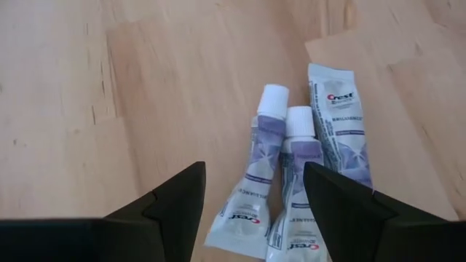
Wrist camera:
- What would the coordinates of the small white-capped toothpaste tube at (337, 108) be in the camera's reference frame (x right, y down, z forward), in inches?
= (2.4, -0.6, 5.4)
